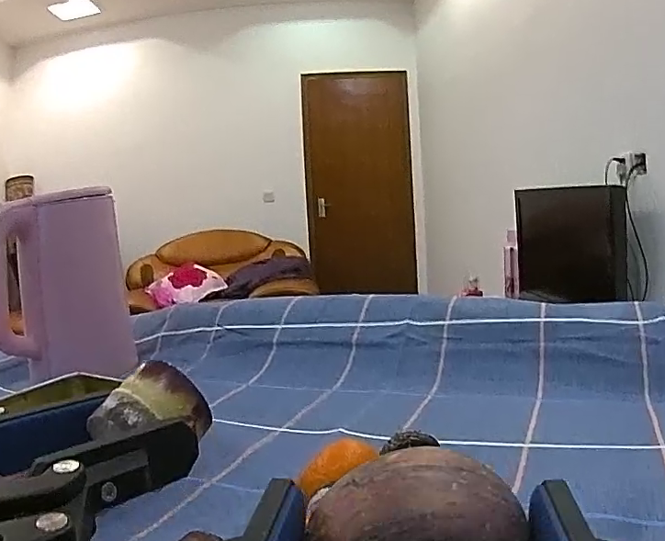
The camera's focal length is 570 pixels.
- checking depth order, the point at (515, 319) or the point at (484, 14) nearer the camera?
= point at (515, 319)
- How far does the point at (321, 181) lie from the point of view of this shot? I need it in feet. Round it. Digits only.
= 15
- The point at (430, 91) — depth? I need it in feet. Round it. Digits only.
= 14
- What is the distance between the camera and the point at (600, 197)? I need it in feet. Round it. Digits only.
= 5
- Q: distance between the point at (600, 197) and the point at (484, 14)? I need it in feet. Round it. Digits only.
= 6
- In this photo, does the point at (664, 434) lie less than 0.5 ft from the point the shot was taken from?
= Nope
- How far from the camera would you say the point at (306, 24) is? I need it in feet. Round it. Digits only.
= 15
